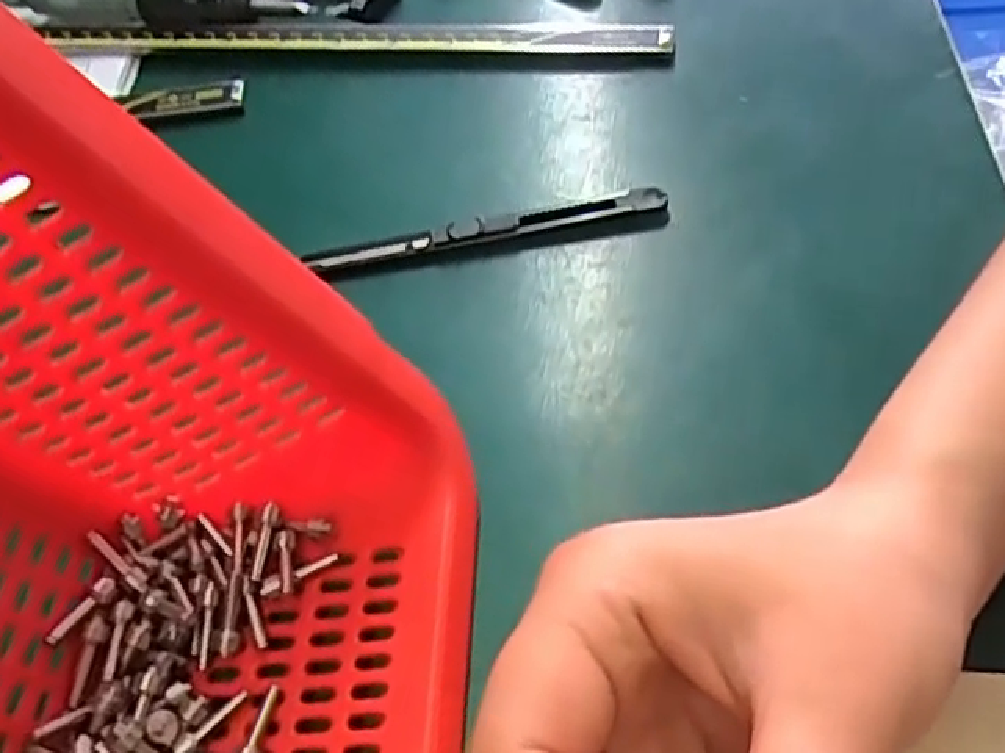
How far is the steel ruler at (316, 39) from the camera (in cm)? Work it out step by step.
Edges: (46, 39), (673, 39)
Physical size ≈ 27.7 cm
Size in the image = 673 - 46 = 627 px
Focal length ≈ 930 px
Distance = focal length · physical size / size in the image = 930 · 27.7 / 627 = 41.1 cm
